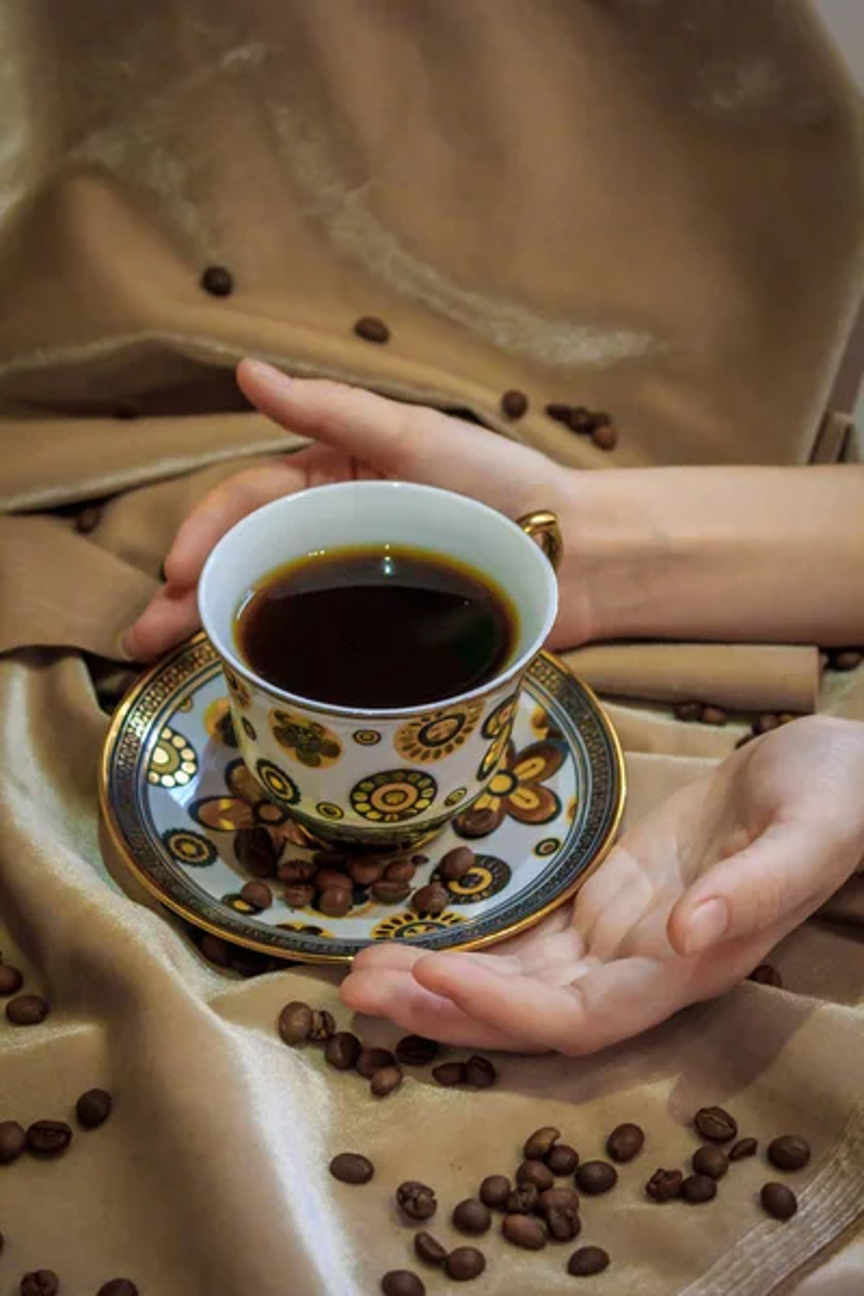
Operator: From this vantage point, how far off is the decorated saucer?
Robot: 65.0cm
Operator: If I'm looking through this camera, how far away is the surface at (627, 290)?
Robot: 82.3cm
Operator: What's the camera's distance to the surface at (679, 357)?
Robot: 82.7cm
Operator: Say whether the surface at (627, 942) sits closer to the lens than the surface at (227, 420) does. True or false?
Robot: True
